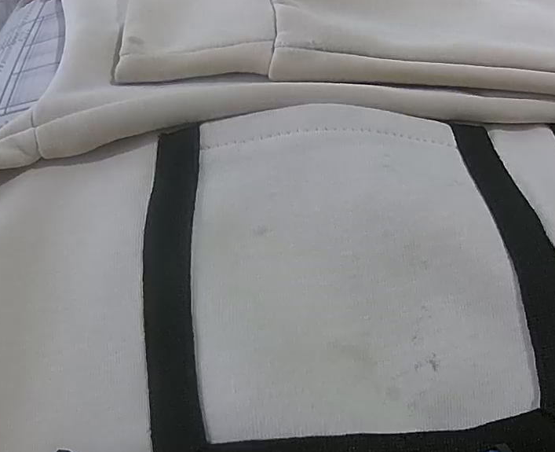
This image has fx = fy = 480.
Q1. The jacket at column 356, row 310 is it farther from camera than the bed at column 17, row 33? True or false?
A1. false

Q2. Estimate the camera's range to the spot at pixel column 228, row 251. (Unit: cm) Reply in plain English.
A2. The camera sees the spot at pixel column 228, row 251 at a depth of 13.4 centimeters.

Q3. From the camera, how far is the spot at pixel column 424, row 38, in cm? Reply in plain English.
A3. Looking through the camera, the spot at pixel column 424, row 38 is about 18.4 centimeters away.

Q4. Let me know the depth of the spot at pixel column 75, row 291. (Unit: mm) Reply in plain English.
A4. The camera sees the spot at pixel column 75, row 291 at a depth of 129 millimeters.

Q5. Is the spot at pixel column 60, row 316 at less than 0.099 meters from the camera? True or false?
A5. false

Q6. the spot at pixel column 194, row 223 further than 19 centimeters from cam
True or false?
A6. false

